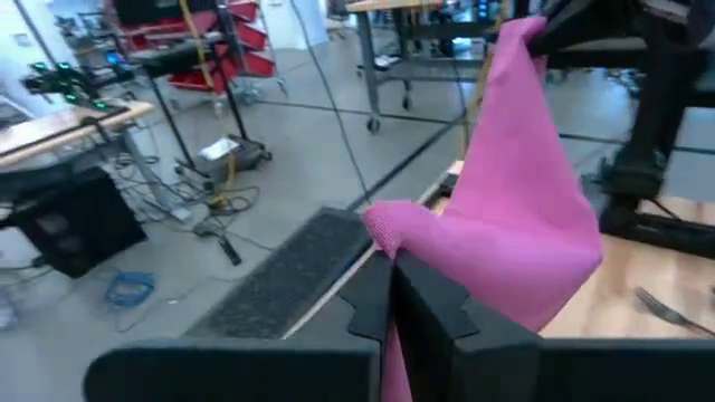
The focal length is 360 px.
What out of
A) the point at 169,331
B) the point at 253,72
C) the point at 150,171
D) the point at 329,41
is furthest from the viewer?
the point at 329,41

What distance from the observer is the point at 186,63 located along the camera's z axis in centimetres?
243.1

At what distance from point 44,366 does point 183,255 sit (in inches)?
30.67

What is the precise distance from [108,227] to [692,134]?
3792 millimetres

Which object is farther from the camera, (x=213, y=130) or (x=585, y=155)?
(x=213, y=130)

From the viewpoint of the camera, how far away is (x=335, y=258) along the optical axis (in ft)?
3.264

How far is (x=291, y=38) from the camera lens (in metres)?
5.358

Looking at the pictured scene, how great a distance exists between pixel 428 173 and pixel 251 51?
2.954m

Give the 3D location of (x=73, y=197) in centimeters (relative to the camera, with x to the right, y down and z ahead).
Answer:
(-162.6, -4.4, 202.4)

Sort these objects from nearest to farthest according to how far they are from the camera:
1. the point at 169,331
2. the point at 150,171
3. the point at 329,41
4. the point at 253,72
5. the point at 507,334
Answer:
the point at 507,334
the point at 169,331
the point at 150,171
the point at 253,72
the point at 329,41

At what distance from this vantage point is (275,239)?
2.127m

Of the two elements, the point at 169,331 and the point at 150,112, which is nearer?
the point at 169,331

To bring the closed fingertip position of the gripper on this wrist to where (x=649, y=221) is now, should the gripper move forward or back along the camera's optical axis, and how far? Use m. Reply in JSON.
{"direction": "forward", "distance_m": 0.561}

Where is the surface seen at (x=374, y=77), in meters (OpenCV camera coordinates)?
(0.123, -1.098, 3.115)

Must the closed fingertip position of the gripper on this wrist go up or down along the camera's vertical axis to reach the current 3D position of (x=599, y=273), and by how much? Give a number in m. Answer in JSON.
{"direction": "down", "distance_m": 0.099}

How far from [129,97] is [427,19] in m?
2.588

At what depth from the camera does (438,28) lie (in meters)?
3.101

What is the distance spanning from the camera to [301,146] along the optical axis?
125.82 inches

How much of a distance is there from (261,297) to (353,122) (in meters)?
2.770

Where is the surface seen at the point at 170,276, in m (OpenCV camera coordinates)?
(-1.057, 0.398, 1.998)

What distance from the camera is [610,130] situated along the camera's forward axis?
2621 mm

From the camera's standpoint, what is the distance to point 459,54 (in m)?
3.390

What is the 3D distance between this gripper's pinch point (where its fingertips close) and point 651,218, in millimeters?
781

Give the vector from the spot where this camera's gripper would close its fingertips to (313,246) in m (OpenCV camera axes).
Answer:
(-0.148, 0.102, 0.950)

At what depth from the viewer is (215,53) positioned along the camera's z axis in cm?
260.0

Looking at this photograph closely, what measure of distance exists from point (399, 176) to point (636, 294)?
6.496ft

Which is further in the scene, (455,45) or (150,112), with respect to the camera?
(455,45)
